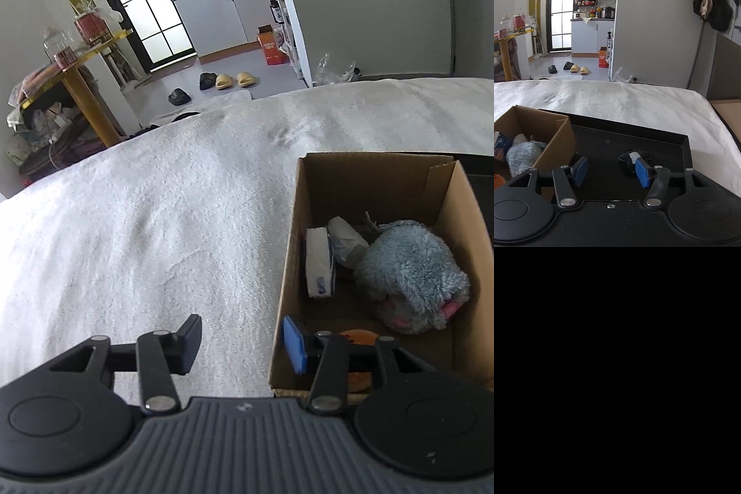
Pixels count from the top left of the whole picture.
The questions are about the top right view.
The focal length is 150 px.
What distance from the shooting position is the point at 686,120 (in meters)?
0.41

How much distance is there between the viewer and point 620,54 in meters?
1.27

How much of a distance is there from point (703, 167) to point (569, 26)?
3.04m

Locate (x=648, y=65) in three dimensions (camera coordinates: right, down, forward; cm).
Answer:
(31.5, -56.9, 134.7)

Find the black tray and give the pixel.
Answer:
(665,141)

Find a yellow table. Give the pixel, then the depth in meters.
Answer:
(504, 53), 0.742 meters

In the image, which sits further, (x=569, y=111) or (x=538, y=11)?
(x=538, y=11)

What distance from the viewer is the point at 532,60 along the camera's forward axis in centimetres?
221.7

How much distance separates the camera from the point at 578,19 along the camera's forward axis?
1853mm

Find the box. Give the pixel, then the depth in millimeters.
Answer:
(560,137), 202 millimeters

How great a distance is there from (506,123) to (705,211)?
31.7 cm

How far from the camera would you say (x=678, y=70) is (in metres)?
1.36

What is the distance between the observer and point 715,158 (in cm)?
29.4

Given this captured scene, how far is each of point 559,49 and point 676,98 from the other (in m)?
2.90

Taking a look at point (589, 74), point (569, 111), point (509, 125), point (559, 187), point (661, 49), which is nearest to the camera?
point (559, 187)

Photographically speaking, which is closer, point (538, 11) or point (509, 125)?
point (509, 125)

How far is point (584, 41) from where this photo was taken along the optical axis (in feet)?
7.00

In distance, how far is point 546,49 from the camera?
2488mm

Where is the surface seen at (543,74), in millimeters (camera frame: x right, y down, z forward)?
(-977, -657, 1670)

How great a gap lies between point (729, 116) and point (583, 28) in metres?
2.37
